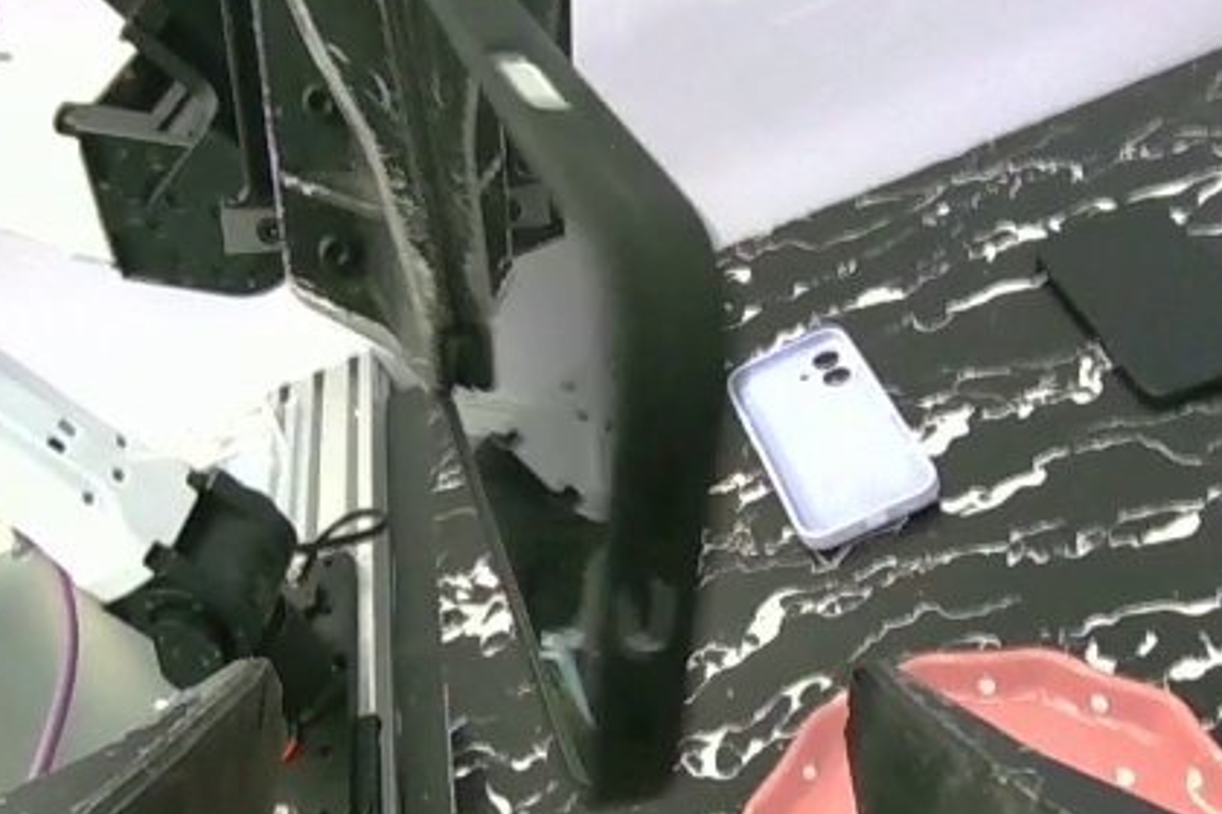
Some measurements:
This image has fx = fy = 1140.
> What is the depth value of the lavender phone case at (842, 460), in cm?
60.7 centimetres
